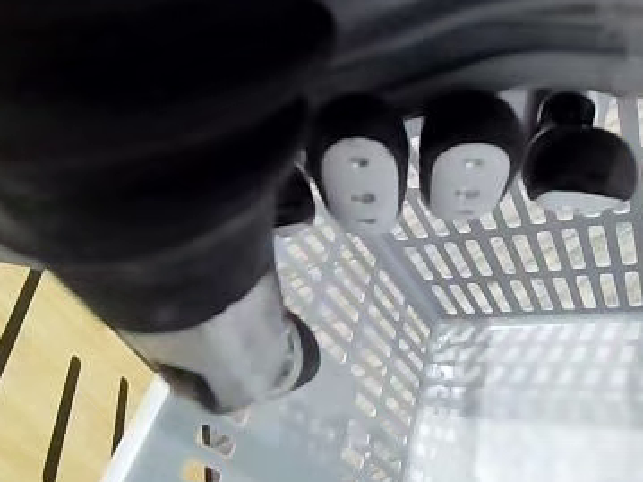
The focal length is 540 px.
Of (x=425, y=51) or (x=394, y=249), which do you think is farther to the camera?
(x=394, y=249)

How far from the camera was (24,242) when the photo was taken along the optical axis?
0.07 metres

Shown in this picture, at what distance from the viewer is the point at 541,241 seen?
31.3cm

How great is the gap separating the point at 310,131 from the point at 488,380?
32.3 cm

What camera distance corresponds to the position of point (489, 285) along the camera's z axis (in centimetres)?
36.1

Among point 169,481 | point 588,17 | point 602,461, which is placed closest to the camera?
point 588,17

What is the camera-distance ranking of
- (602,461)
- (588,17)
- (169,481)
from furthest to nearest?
(602,461) > (169,481) > (588,17)

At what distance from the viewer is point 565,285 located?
0.34 meters

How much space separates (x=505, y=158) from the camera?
8.8 cm

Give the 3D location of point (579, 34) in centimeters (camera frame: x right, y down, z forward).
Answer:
(3.5, -2.8, 7.2)

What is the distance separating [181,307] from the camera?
0.08m

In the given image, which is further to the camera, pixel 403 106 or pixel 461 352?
pixel 461 352

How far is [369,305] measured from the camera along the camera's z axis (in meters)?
0.34

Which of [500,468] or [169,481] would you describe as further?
[500,468]

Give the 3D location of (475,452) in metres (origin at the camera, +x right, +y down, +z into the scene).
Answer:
(0.099, 0.135, 0.342)

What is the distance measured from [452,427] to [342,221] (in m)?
0.30

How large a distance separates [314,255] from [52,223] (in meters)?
0.23

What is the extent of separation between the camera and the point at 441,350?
392 millimetres

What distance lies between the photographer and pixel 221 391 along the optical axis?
0.10 m

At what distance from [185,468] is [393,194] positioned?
157mm

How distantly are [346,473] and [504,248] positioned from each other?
16.2cm

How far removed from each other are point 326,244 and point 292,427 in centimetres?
9.7

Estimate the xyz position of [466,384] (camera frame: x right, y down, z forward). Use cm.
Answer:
(10.1, 9.9, 37.0)
